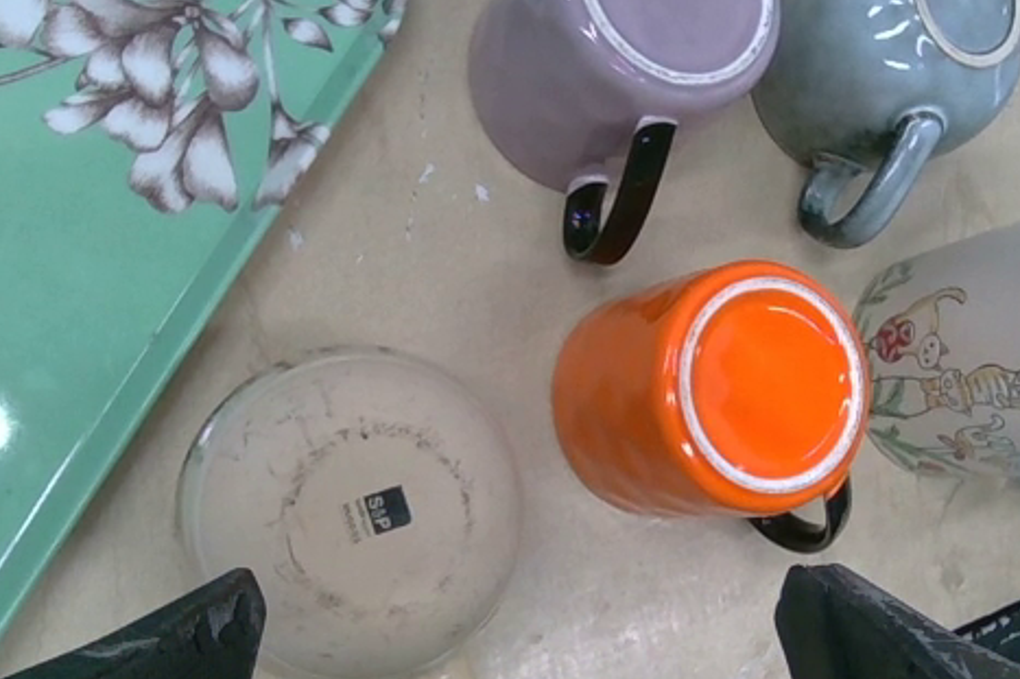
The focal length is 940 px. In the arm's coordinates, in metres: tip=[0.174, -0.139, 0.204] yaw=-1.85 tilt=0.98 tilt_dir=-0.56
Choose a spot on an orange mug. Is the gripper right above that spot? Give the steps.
Orange mug: at (708, 385)
Where the gripper would land: (403, 559)
Offset right in the picture ≈ 0.094 m
Offset up in the picture ≈ 0.052 m
Picture right, in the arm's axes = (cos(yaw), sin(yaw)) = (cos(-1.85), sin(-1.85)) = (-0.276, -0.961)
Picture up, in the arm's axes = (-sin(yaw), cos(yaw)) = (0.961, -0.276)
Move = offset right · picture right + offset up · picture up = 0.094 · (-0.276, -0.961) + 0.052 · (0.961, -0.276) = (0.024, -0.105) m
New position = tip + move = (0.174, -0.139) + (0.024, -0.105) = (0.198, -0.244) m
Distance to move = √(0.024² + (-0.105)²) = 0.108 m
Lined up (within 0.02 m)? 0.108 ≥ 0.02, so no
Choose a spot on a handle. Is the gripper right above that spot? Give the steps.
Handle: at (844, 232)
Where the gripper would land: (403, 559)
Offset right in the picture ≈ 0.178 m
Offset up in the picture ≈ 0.122 m
Picture right, in the arm's axes = (cos(yaw), sin(yaw)) = (cos(-1.85), sin(-1.85)) = (-0.276, -0.961)
Picture up, in the arm's axes = (-sin(yaw), cos(yaw)) = (0.961, -0.276)
Move = offset right · picture right + offset up · picture up = 0.178 · (-0.276, -0.961) + 0.122 · (0.961, -0.276) = (0.068, -0.205) m
New position = tip + move = (0.174, -0.139) + (0.068, -0.205) = (0.242, -0.344) m
Distance to move = √(0.068² + (-0.205)²) = 0.216 m
Lined up (within 0.02 m)? 0.216 ≥ 0.02, so no
